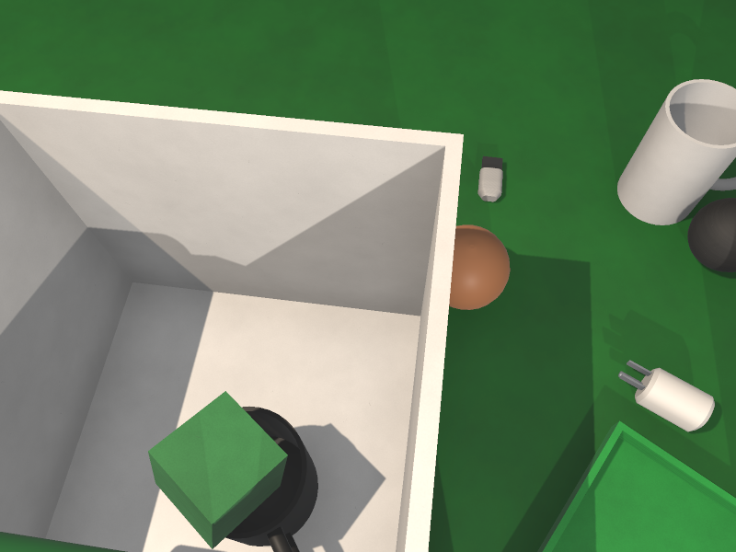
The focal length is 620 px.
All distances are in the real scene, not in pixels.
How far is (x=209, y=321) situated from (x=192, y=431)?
17.6cm

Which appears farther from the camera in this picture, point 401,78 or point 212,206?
point 401,78

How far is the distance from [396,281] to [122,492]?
0.818 ft

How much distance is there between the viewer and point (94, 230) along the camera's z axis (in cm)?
44.5

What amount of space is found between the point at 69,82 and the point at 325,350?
1.298 feet

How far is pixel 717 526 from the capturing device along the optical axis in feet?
1.404

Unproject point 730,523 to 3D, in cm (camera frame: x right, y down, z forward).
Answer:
(25.0, 17.1, 42.9)

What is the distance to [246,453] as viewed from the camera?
337 mm

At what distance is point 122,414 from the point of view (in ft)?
1.546

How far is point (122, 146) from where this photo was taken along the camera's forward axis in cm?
34.7

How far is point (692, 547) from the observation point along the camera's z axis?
42.2 cm

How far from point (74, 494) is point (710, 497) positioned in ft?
1.481

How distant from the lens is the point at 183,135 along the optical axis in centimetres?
33.1

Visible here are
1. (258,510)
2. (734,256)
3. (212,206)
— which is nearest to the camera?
(212,206)

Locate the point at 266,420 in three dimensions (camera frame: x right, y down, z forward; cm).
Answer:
(-6.8, 9.6, 41.2)

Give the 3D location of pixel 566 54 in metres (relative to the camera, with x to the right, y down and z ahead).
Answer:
(0.202, -0.226, 0.632)

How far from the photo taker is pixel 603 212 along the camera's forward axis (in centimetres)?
54.7

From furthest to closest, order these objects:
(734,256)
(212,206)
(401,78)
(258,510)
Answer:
(401,78)
(734,256)
(258,510)
(212,206)

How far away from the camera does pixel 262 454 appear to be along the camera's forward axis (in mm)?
339

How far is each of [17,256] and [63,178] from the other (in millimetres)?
56

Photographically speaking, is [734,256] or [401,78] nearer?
[734,256]

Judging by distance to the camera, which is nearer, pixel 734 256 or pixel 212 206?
pixel 212 206

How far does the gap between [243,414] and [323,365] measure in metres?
0.141
